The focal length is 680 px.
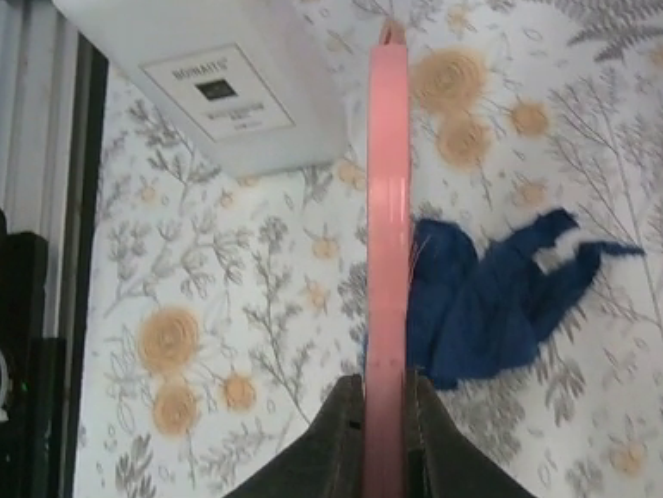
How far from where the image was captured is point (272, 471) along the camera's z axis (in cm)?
9.0

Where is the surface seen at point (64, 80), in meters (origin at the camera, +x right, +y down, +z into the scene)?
(-0.183, -0.116, 0.495)

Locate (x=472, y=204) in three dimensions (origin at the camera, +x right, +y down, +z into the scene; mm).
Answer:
(78, -24, 370)

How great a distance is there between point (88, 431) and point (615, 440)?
0.289 meters

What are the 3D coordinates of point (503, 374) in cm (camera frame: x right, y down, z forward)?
(8.7, 6.4, 33.3)

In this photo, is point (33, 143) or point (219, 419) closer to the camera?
point (219, 419)

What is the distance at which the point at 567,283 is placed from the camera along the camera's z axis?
33.0 centimetres

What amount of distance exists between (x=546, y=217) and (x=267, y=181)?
0.559 ft

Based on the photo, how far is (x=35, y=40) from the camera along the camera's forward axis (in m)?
0.515

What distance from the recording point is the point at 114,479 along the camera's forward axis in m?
0.379

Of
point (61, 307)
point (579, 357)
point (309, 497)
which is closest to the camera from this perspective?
point (309, 497)

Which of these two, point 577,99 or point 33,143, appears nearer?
point 577,99

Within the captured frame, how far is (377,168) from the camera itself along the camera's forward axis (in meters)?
0.152

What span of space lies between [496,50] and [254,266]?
18.9 cm

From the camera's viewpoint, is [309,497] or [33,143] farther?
[33,143]

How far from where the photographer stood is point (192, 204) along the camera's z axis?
42.5 cm

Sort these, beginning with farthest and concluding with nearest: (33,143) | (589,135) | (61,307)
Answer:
(33,143) → (61,307) → (589,135)

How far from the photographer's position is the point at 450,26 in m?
0.412

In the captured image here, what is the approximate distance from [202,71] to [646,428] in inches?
10.38

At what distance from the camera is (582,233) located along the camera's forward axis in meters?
0.346

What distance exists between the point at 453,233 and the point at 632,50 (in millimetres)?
147

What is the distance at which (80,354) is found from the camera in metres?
0.418

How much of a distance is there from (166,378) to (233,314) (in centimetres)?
5.3
